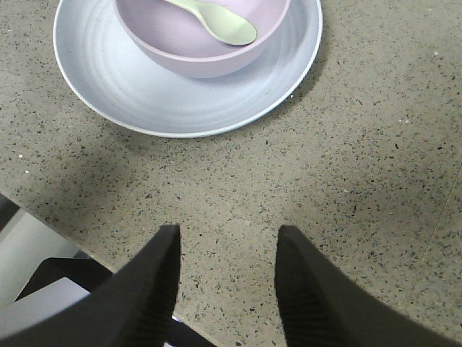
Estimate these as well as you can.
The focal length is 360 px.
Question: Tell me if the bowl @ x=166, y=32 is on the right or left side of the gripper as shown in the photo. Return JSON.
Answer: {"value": "left"}

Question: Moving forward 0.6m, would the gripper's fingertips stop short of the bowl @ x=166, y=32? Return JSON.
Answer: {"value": false}

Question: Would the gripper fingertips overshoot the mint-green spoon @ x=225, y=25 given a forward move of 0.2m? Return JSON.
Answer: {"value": false}

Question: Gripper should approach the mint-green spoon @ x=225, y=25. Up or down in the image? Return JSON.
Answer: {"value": "up"}

